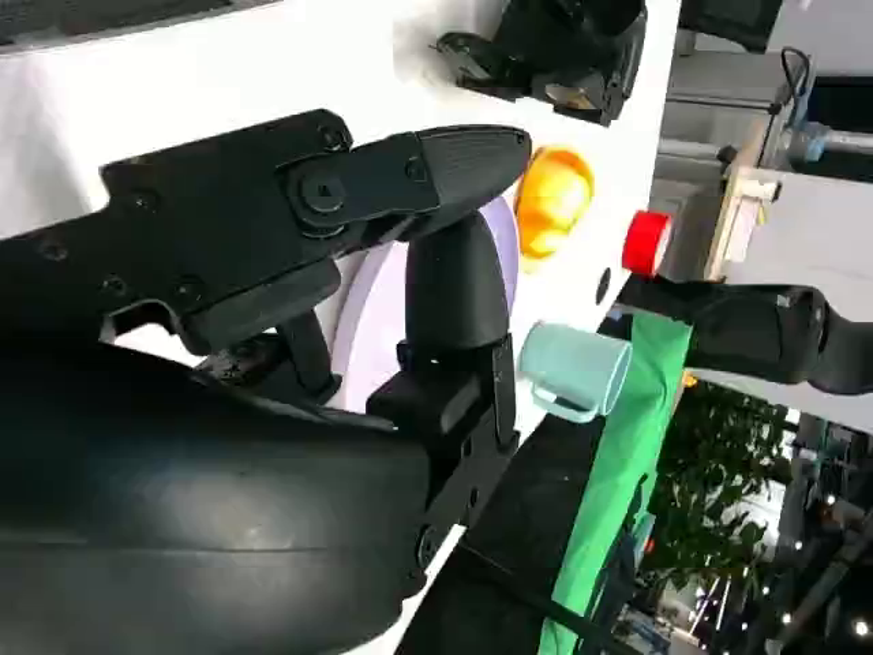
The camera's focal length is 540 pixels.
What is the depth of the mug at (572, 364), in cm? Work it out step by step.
Actual size ≈ 9.2 cm
Edges: (559, 417), (581, 331)
Size in pixels = √((581 - 559)² + (417 - 331)²) = 89 px
Depth = focal length · actual size / size in pixels = 540 · 9.2 / 89 = 55.8 cm
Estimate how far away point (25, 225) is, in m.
0.142
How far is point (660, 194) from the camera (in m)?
1.693
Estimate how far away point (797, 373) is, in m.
1.298
